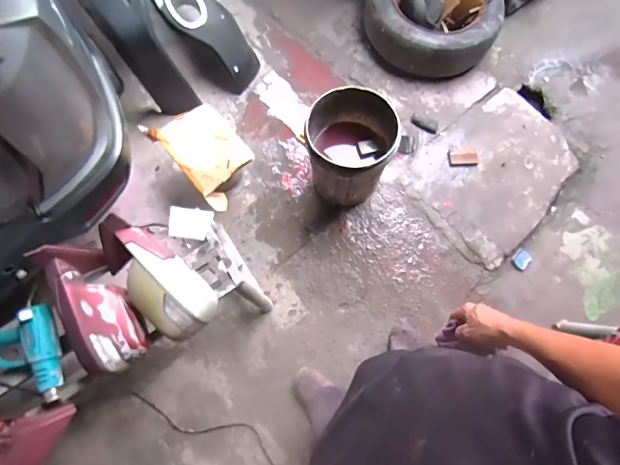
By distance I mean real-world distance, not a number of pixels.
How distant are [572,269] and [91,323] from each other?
5.152 ft

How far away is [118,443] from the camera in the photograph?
1257 millimetres

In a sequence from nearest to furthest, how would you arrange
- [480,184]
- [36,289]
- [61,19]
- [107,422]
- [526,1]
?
[61,19] → [36,289] → [107,422] → [480,184] → [526,1]

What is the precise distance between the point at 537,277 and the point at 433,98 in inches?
33.34

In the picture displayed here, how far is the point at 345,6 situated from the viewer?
1.579m

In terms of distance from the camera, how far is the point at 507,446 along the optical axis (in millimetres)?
267

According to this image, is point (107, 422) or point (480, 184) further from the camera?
point (480, 184)

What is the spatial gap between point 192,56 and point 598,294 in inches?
70.35

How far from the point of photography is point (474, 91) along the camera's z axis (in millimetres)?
1628

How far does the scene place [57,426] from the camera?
964 mm

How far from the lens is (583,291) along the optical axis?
4.404ft

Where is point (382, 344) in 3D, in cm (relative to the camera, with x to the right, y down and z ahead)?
(25.5, 39.1, 132.2)

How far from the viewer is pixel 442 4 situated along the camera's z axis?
5.111ft

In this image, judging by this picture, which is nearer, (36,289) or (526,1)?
(36,289)

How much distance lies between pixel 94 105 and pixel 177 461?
1118mm

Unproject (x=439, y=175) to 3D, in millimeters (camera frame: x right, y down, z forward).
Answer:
(515, -228, 1491)

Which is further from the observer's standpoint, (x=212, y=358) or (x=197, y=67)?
(x=197, y=67)

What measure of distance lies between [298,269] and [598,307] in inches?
41.76

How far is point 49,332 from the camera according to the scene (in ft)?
3.193

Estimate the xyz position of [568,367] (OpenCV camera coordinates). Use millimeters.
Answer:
(317, 164, 460)

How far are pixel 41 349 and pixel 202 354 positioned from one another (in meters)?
0.504

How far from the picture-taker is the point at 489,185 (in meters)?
1.464

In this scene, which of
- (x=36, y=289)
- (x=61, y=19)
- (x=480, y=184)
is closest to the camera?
(x=61, y=19)
